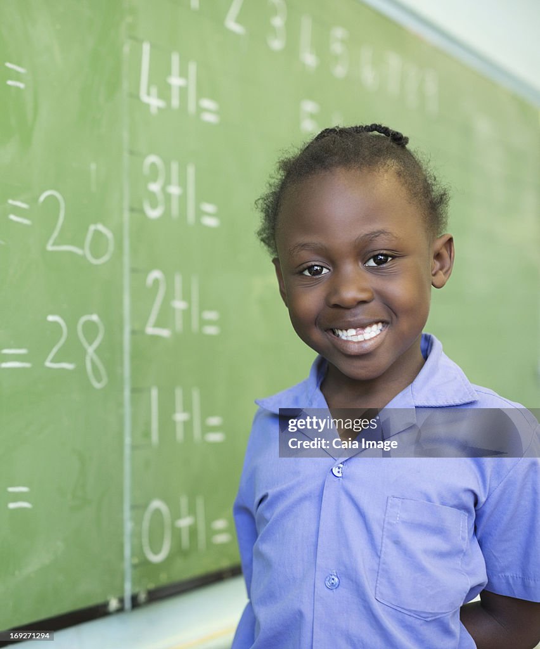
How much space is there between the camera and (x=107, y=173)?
1097mm

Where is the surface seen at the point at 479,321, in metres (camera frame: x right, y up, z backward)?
(0.56, 0.01, -1.89)

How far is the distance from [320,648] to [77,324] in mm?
583

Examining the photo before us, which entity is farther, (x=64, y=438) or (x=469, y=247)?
(x=469, y=247)

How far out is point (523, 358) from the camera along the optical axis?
6.84 ft

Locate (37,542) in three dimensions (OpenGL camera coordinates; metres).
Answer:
(-0.33, -0.31, -1.00)

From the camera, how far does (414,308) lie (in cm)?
74

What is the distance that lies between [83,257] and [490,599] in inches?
28.3

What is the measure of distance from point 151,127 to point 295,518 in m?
0.70

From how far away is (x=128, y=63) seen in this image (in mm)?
1125

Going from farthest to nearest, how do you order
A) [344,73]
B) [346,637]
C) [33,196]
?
[344,73] > [33,196] > [346,637]

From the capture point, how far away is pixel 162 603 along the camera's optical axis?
118cm

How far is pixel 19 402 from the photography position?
3.23 feet

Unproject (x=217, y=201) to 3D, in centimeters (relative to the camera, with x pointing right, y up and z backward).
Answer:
(-10, 22, -127)

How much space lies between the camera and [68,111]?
1.04 meters

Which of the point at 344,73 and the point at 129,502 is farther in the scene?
the point at 344,73

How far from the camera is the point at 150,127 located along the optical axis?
1.16m

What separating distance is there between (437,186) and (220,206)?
522mm

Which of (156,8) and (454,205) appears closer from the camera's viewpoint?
(156,8)

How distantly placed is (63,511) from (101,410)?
0.51ft

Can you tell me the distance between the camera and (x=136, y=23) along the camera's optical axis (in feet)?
3.72

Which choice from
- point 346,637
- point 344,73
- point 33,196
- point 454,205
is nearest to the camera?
point 346,637

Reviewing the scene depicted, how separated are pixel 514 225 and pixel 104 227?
54.5 inches
